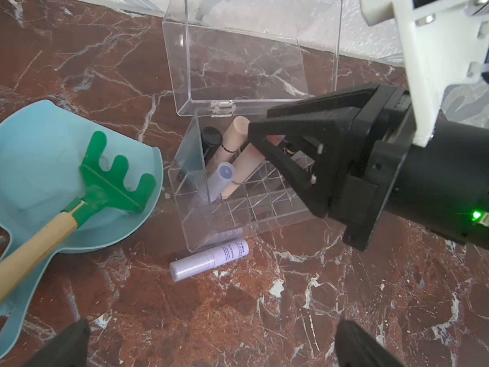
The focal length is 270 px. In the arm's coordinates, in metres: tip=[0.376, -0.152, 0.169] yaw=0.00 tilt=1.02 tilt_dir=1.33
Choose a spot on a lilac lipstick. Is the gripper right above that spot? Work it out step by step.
Lilac lipstick: pixel (210, 259)
Where the gripper would land: (141, 339)
Gap right in the image ≈ 0.055 m
Gap up in the image ≈ 0.063 m
Image right, in the arm's axes = (cos(yaw), sin(yaw)) = (cos(0.00), sin(0.00)) = (1.000, 0.000)
Image up, in the arm's axes = (-sin(yaw), cos(yaw)) = (0.000, 1.000)
Move = gap right × image right + gap up × image up = 0.055 × (1.000, 0.000) + 0.063 × (0.000, 1.000) = (0.055, 0.063) m
Target = tip + move = (0.376, -0.152) + (0.055, 0.063) = (0.431, -0.089) m
Distance to move = √(0.055² + 0.063²) = 0.084 m
Lined up (within 0.02 m)? 0.084 ≥ 0.02, so no
